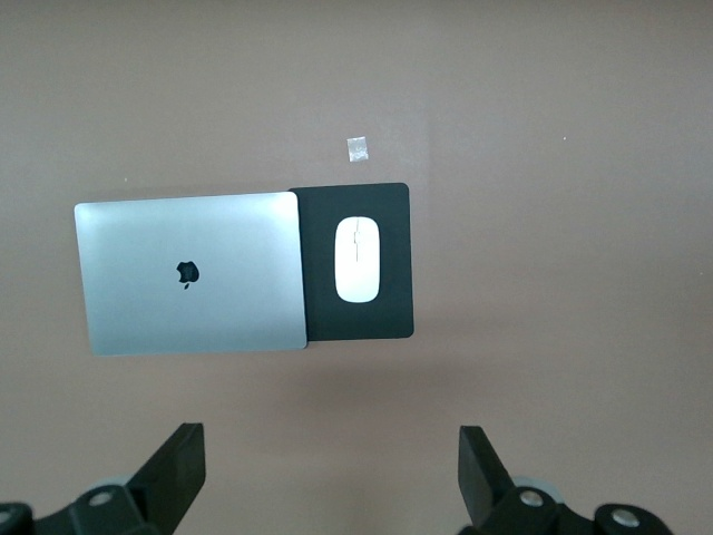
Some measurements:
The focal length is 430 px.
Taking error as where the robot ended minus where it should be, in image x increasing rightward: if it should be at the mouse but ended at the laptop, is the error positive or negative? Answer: negative
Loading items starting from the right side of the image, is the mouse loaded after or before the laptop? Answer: before
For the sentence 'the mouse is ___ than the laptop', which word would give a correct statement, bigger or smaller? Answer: smaller
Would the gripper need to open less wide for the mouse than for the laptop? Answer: yes
